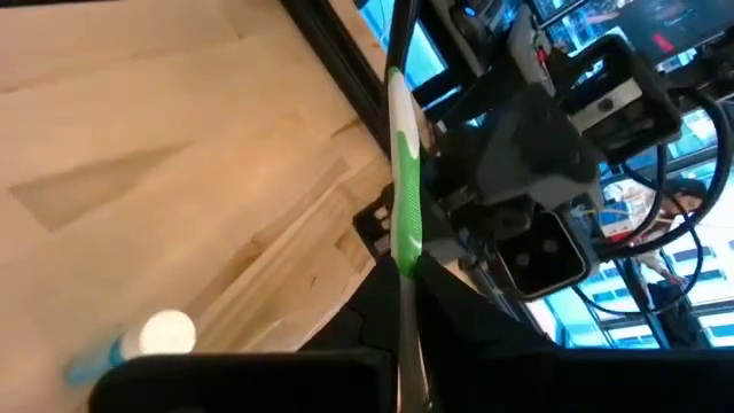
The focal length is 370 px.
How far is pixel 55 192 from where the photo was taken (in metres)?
0.216

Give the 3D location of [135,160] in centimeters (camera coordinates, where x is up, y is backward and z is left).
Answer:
(3.2, -25.6, 16.6)

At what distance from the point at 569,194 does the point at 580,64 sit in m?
0.067

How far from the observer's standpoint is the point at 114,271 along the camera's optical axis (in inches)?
8.81

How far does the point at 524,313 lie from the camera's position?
0.622 metres

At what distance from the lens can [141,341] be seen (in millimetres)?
146

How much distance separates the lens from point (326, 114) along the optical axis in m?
0.438

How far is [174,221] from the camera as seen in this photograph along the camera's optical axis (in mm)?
262

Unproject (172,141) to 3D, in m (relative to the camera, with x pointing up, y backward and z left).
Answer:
(0.050, -0.282, 0.154)

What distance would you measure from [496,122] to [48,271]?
252 millimetres

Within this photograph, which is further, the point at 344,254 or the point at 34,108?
the point at 344,254

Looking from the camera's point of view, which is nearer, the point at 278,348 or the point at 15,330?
the point at 15,330

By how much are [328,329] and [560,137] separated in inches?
6.02

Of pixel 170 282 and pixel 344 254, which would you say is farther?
pixel 344 254

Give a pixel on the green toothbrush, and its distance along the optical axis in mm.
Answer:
(407, 218), 108 mm

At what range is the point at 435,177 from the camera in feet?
0.709

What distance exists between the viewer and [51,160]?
21.9 centimetres

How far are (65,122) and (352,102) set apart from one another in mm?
314
